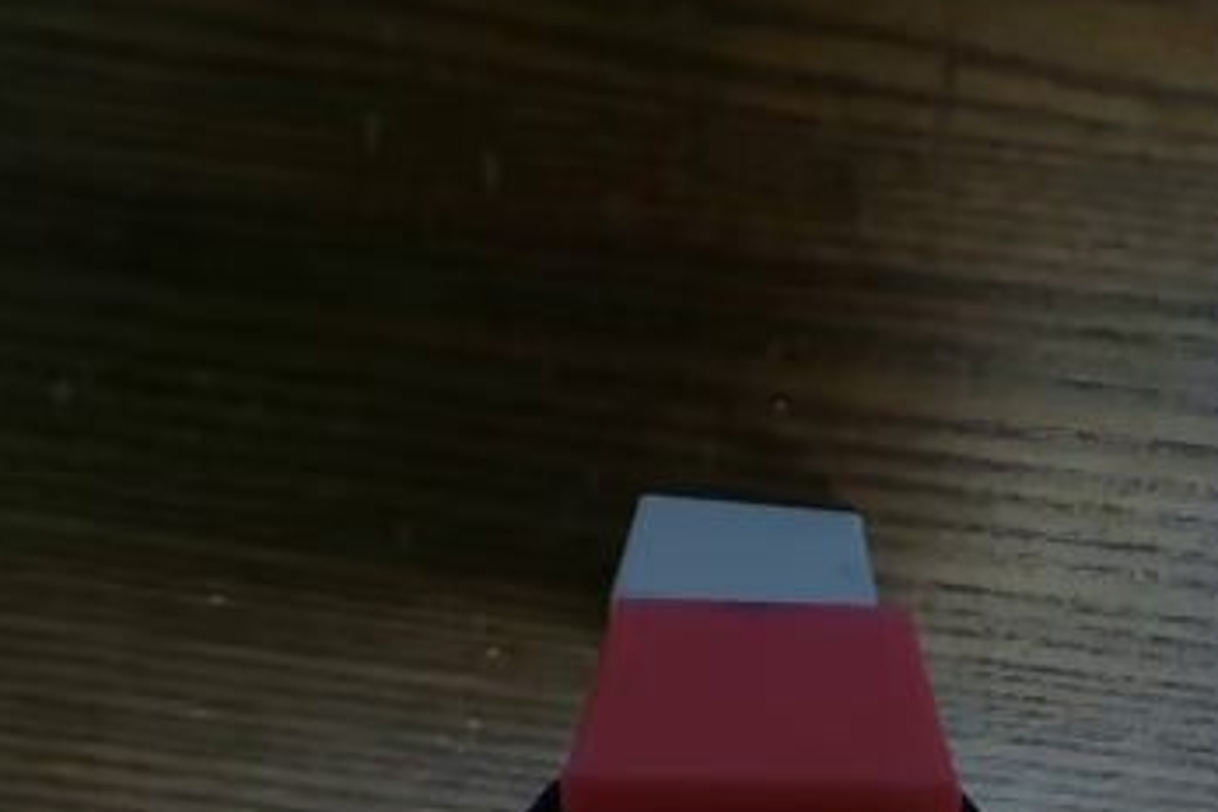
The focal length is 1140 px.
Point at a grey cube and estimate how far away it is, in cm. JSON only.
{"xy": [750, 551], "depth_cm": 11.7}
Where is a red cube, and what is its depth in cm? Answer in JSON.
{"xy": [764, 775], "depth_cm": 7.3}
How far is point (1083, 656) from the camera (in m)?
0.137
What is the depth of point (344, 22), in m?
0.118
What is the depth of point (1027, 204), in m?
0.122
